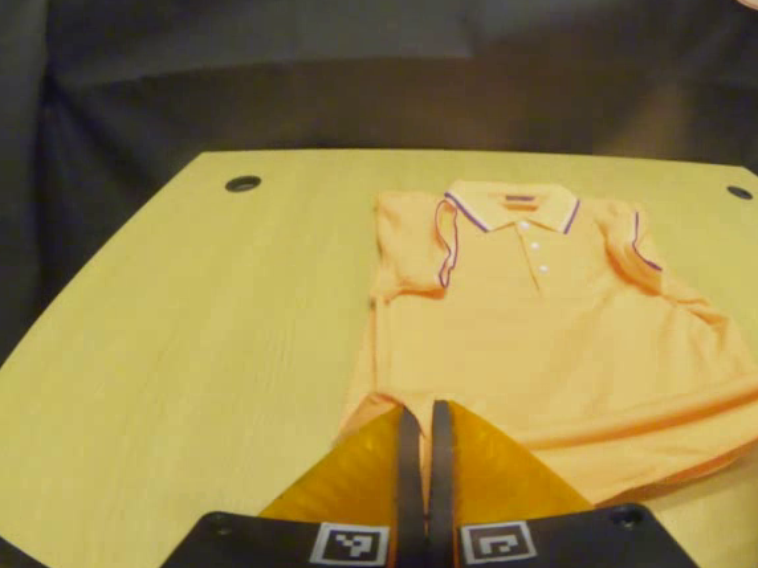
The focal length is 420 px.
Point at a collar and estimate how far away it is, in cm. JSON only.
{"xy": [496, 204], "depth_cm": 56.5}
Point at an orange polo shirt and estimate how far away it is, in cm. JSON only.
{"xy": [537, 323], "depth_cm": 36.6}
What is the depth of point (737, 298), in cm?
38.6
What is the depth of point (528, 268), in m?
0.448
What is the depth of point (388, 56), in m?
0.666
